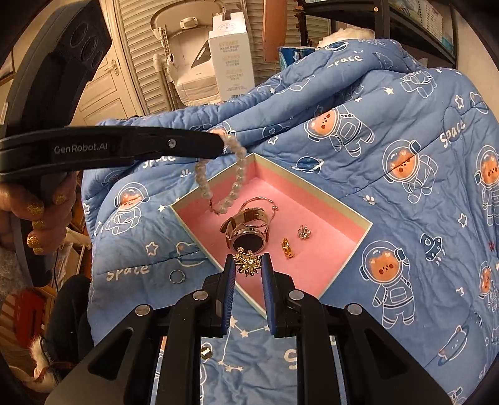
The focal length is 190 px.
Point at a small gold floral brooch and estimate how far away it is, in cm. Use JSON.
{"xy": [248, 264], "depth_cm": 12.1}
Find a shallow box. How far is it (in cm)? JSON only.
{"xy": [327, 199], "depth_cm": 22.1}
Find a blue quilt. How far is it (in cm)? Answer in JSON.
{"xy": [405, 140], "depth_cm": 20.0}
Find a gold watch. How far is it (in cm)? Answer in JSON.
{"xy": [249, 232], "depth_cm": 20.7}
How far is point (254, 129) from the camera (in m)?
0.318
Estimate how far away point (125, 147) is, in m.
0.068
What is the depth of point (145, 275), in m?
0.218
